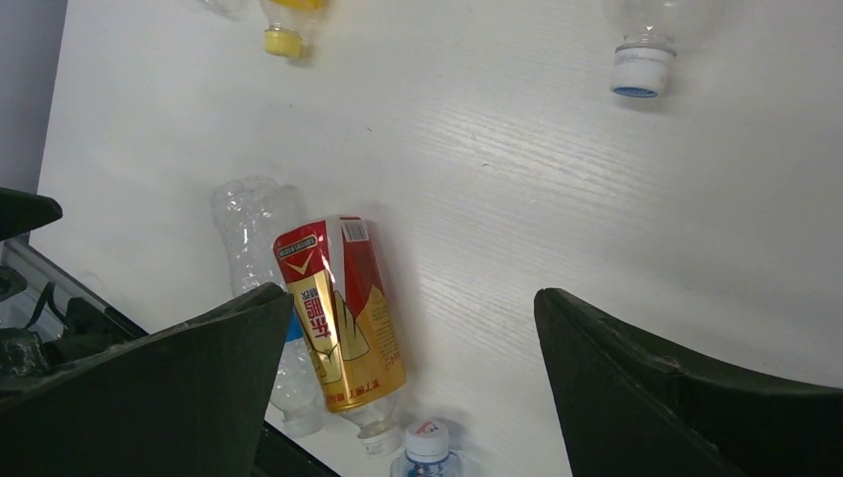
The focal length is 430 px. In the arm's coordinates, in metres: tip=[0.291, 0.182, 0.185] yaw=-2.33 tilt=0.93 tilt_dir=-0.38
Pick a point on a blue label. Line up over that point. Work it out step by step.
Blue label: at (627, 91)
Where the gripper would land: (523, 256)
Error right in the image ~ 0.068 m
Error up in the image ~ 0.101 m
Image right, in the arm's axes = (cos(yaw), sin(yaw)) = (cos(-2.33), sin(-2.33)) = (-0.688, -0.725)
Image up, in the arm's axes = (-sin(yaw), cos(yaw)) = (0.725, -0.688)
Move = error right * image right + error up * image up = 0.068 * (-0.688, -0.725) + 0.101 * (0.725, -0.688) = (0.026, -0.119) m
New position = tip + move = (0.291, 0.182) + (0.026, -0.119) = (0.317, 0.063) m
Distance to move = sqrt(0.026**2 + (-0.119)**2) = 0.122 m
Already lined up (within 0.02 m)? 0.122 >= 0.02, so no
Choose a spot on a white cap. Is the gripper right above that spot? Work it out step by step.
White cap: at (642, 62)
Where the gripper would land: (523, 256)
Error right in the image ~ 0.075 m
Error up in the image ~ 0.114 m
Image right, in the arm's axes = (cos(yaw), sin(yaw)) = (cos(-2.33), sin(-2.33)) = (-0.688, -0.725)
Image up, in the arm's axes = (-sin(yaw), cos(yaw)) = (0.725, -0.688)
Move = error right * image right + error up * image up = 0.075 * (-0.688, -0.725) + 0.114 * (0.725, -0.688) = (0.031, -0.133) m
New position = tip + move = (0.291, 0.182) + (0.031, -0.133) = (0.322, 0.049) m
Distance to move = sqrt(0.031**2 + (-0.133)**2) = 0.137 m
Lined up (within 0.02 m)? 0.137 >= 0.02, so no
